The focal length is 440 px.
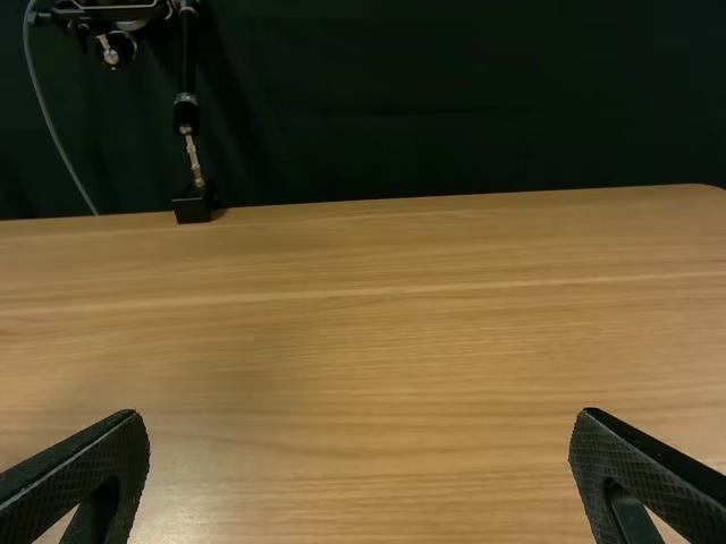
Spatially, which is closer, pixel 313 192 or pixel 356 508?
pixel 356 508

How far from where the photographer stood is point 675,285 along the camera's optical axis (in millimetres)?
397

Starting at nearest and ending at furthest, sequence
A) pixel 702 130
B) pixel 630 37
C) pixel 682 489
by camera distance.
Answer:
pixel 682 489 → pixel 630 37 → pixel 702 130

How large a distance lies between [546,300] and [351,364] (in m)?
0.18

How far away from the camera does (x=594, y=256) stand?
44.9 cm

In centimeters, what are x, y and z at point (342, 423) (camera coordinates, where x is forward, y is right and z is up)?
(28.8, -0.9, -9.8)

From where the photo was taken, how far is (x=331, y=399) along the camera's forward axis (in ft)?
1.00

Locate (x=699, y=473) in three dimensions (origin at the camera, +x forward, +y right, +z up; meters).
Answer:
(0.063, 0.049, -0.029)

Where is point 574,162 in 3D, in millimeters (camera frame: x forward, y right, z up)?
(676, 338, 173)

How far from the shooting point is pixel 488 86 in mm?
625

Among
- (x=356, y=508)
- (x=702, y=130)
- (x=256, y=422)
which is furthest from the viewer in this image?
(x=702, y=130)

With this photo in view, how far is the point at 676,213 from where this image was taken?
1.706ft

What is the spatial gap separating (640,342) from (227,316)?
340mm

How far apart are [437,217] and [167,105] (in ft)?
1.41

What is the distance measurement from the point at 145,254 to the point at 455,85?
47.3 centimetres

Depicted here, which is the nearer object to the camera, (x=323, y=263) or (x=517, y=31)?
(x=323, y=263)

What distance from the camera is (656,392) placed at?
293mm

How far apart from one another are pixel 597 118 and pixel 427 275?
420 mm

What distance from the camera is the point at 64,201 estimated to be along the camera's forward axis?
735 millimetres

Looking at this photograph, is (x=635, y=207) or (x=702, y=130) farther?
(x=702, y=130)

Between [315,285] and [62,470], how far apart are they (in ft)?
1.20

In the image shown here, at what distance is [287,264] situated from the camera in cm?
47.1

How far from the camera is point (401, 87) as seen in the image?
631 mm
